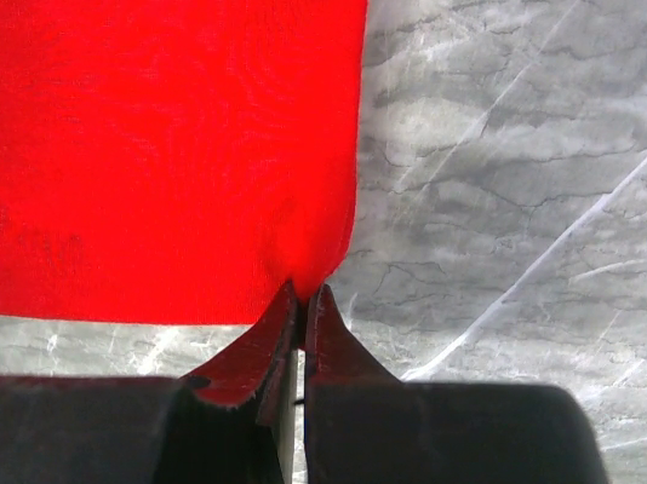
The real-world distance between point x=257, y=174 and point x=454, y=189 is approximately 5.3 cm.
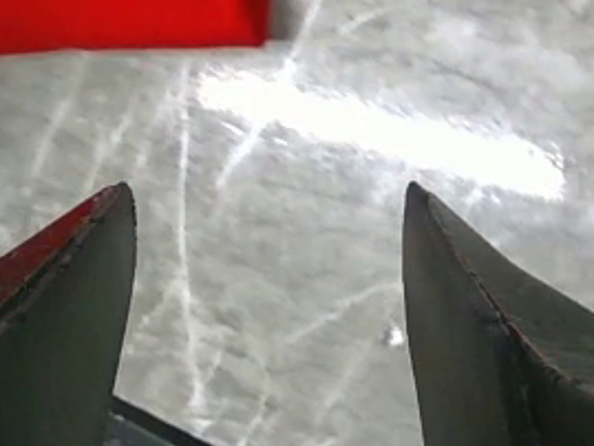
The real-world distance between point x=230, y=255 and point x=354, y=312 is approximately 5.3 cm.
